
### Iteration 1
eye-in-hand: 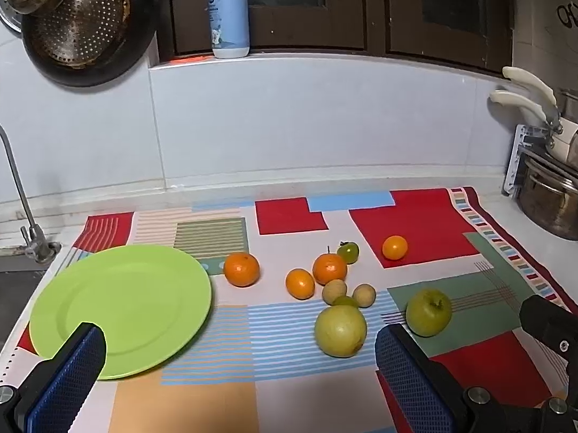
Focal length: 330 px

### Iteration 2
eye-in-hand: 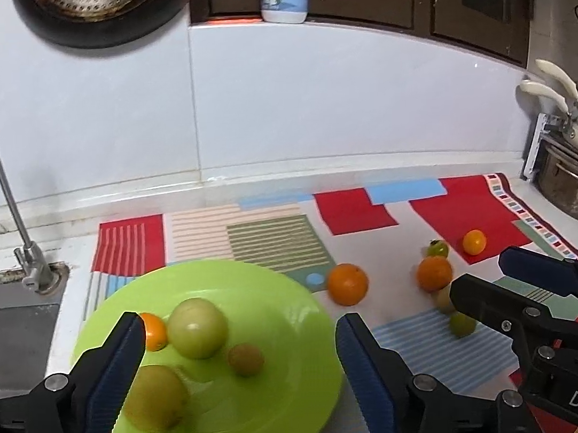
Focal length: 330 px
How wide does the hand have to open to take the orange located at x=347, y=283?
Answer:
Somewhere near 4.1 centimeters.
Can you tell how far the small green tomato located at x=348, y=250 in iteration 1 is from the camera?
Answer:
39.9 centimeters or so.
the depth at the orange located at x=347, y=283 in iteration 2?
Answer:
Approximately 28.7 centimeters.
